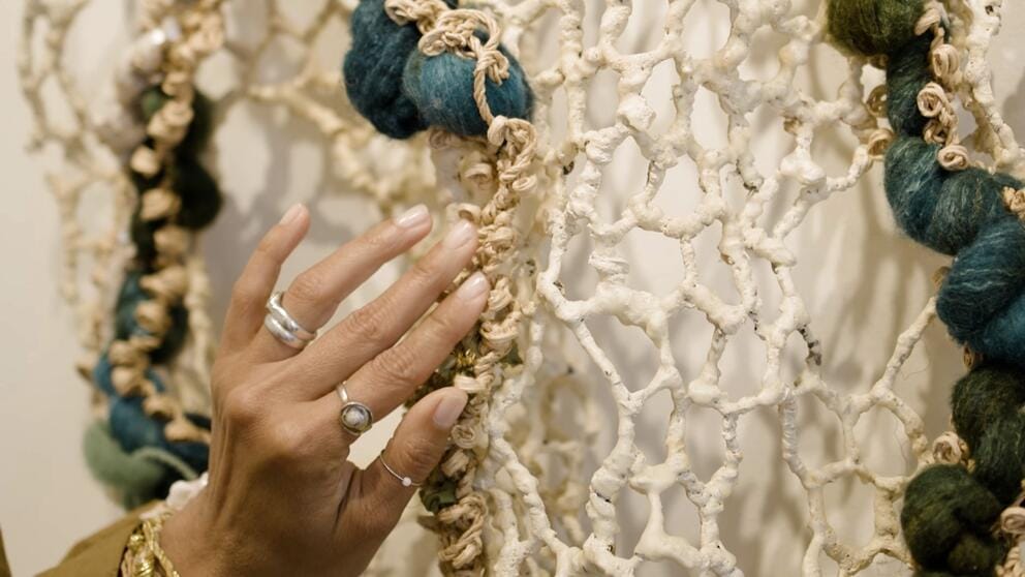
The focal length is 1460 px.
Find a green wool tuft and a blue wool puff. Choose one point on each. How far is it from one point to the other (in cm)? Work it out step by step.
Green wool tuft: pixel (122, 467), depth ≈ 81.5 cm
Blue wool puff: pixel (457, 92), depth ≈ 61.3 cm
Gap across the image ≈ 26.6 cm
Depth gap = 81.5 - 61.3 = 20.2 cm
Straight-line distance = √(gap across the image² + depth gap²) = √(26.6² + 20.2²) = 33.4 cm
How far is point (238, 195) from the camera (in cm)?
84.9
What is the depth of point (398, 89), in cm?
64.0
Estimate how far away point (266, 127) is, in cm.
83.6
